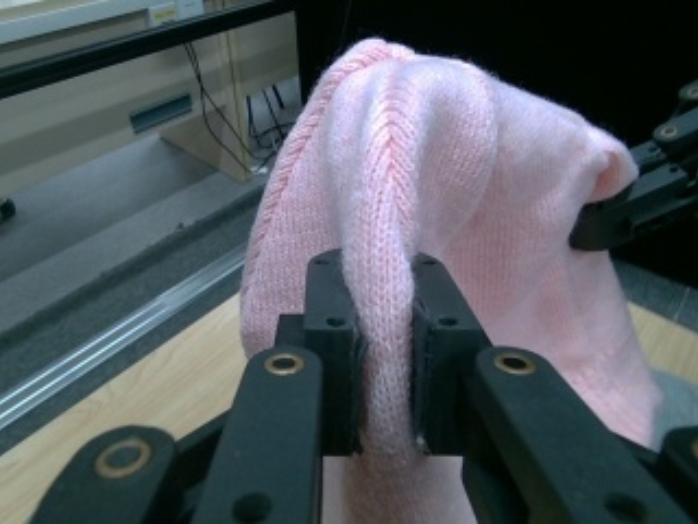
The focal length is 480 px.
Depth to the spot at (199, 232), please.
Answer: ~61in
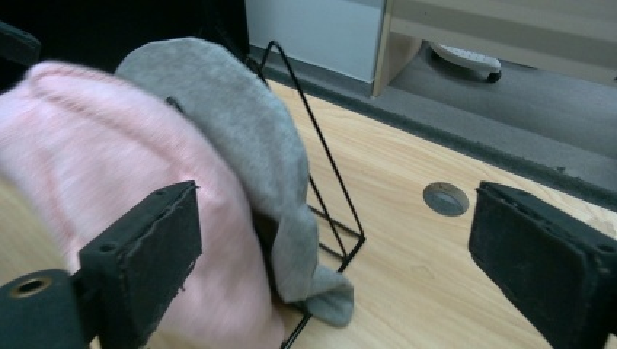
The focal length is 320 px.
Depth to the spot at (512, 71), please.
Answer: ~66in
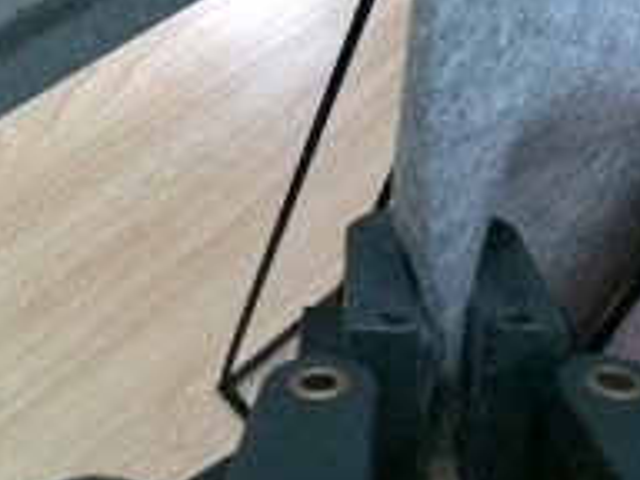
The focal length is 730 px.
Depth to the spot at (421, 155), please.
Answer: ~3in
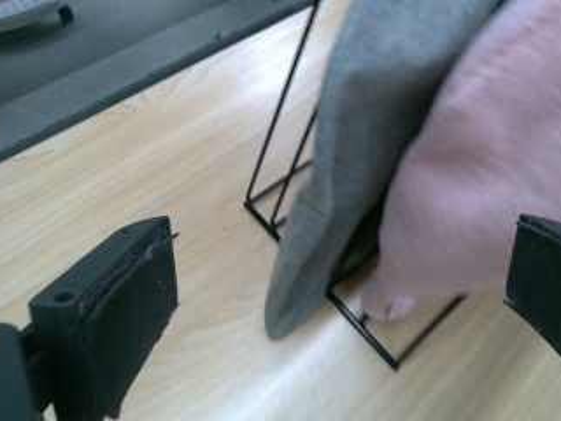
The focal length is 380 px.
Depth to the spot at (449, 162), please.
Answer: ~5in
